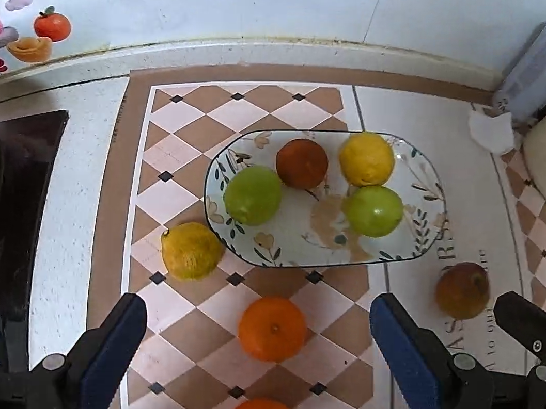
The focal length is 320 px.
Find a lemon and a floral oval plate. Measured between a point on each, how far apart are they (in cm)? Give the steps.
Lemon: at (366, 159), depth ≈ 31.2 cm
Floral oval plate: at (424, 239), depth ≈ 32.4 cm
Offset in the image plane ≈ 11.6 cm
Depth offset = 32.4 - 31.2 = 1.2 cm
Straight-line distance = √(offset in the image plane² + depth offset²) = √(11.6² + 1.2²) = 11.7 cm
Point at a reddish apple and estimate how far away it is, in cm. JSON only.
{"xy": [462, 289], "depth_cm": 27.7}
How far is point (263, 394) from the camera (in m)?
0.285
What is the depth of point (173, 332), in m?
0.306
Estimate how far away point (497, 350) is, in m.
0.294
